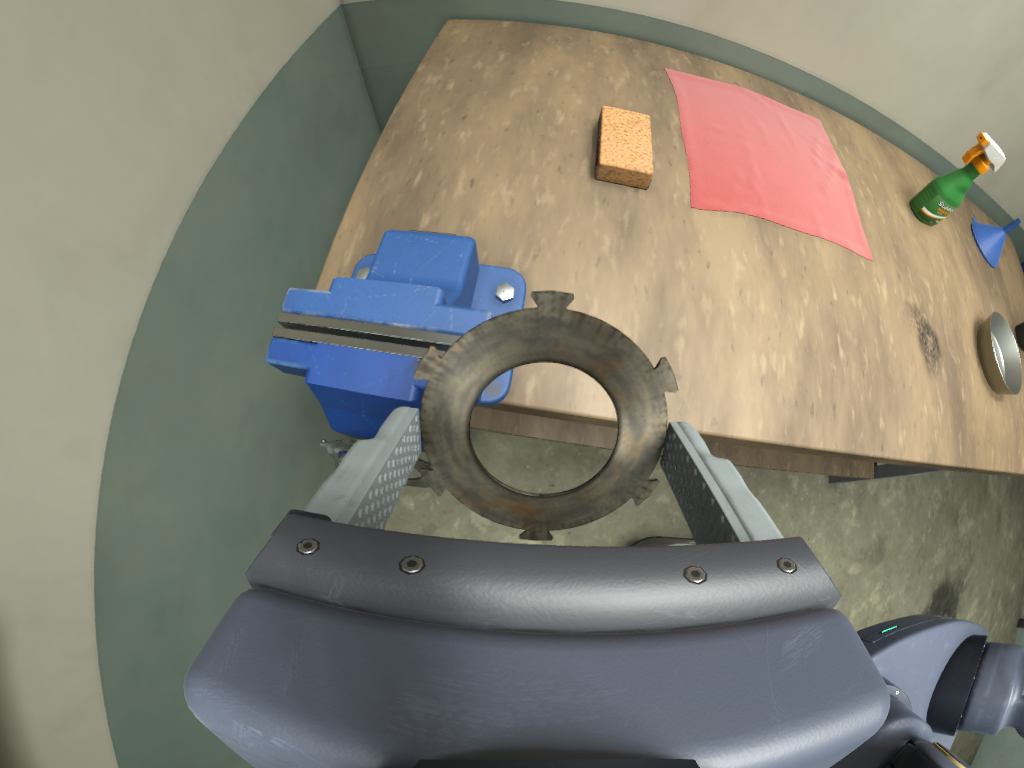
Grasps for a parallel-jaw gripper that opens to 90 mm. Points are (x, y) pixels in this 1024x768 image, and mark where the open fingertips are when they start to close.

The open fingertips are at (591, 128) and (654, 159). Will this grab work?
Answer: Yes

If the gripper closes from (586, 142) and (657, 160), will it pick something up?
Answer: Yes

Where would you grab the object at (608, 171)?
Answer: [[588, 144], [655, 157]]

